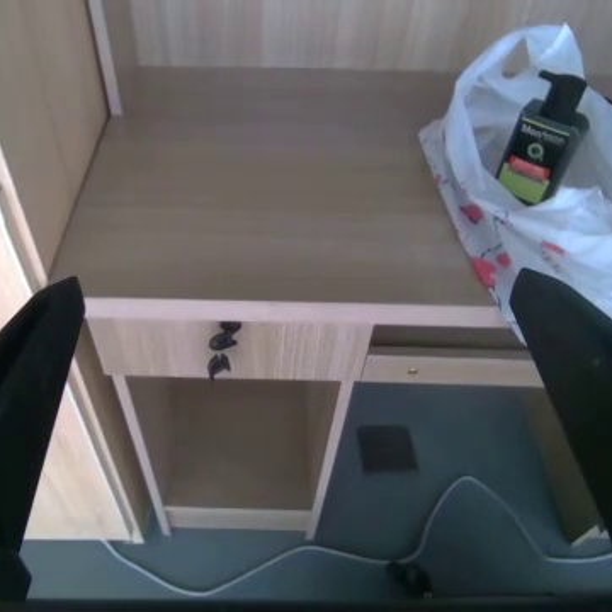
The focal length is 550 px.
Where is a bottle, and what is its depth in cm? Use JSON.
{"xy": [551, 128], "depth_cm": 51.6}
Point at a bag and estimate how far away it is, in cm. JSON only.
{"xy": [604, 237], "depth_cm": 40.5}
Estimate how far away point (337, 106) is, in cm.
68.3
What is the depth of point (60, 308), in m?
0.115
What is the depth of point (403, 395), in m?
1.130
